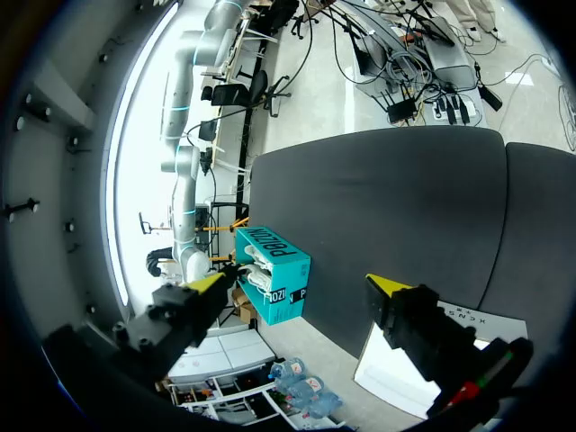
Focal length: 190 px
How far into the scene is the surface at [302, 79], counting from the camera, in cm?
Approx. 194.7 cm.
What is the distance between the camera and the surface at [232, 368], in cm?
Approx. 201.1 cm.
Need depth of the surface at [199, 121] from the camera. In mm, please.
Approx. 2701 mm.
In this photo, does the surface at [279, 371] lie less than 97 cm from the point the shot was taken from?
No.
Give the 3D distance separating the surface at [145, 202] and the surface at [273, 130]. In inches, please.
Approx. 96.0 in.
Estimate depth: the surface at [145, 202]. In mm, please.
Approx. 2503 mm.
